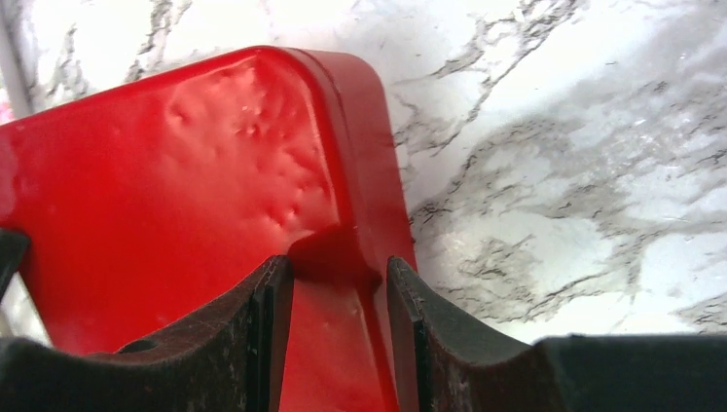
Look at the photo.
Who is nearer to the camera, the spot at pixel x=265, y=72 or the spot at pixel x=517, y=322?
Answer: spot at pixel x=265, y=72
Depth of the spot at pixel x=381, y=51 minus depth of the spot at pixel x=202, y=401, in millimetres?
Answer: 122
What's the spatial distance between the spot at pixel x=202, y=401 and the spot at pixel x=394, y=235, in millimetres?
Answer: 121
Distance of the spot at pixel x=265, y=72 relative to the spot at pixel x=381, y=51, in millimetres?
Answer: 72
how far between the spot at pixel x=488, y=173 and the spot at pixel x=517, y=322
Give it in millimetres.
Answer: 73
camera to the spot at pixel x=488, y=173 distance pls
Give it in millimetres.
Answer: 185
